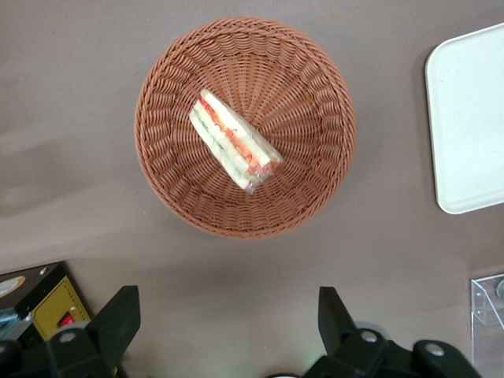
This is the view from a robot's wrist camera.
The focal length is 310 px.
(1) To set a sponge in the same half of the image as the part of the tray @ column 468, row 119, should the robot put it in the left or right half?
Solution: right
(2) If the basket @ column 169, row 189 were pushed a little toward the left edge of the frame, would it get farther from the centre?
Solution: yes
